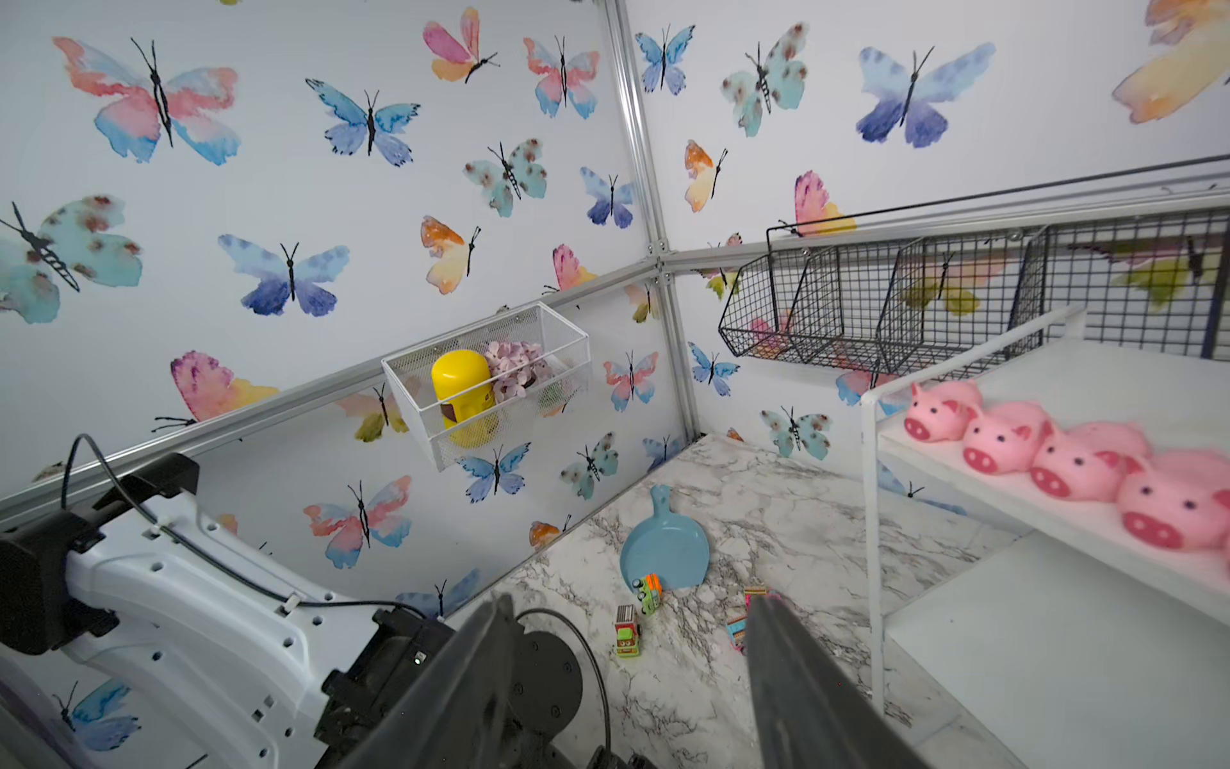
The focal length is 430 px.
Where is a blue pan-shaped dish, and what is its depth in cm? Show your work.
Position in the image: (668, 543)
Edge pixels: (664, 485), (664, 589)
Size in pixels = 589 - 485 = 104 px
True size ≈ 17.8 cm
Distance from the camera = focal length * true size / size in pixels = 430 * 17.8 / 104 = 73.6 cm
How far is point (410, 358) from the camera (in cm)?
63.0
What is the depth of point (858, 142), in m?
0.573
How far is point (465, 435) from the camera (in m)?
0.585
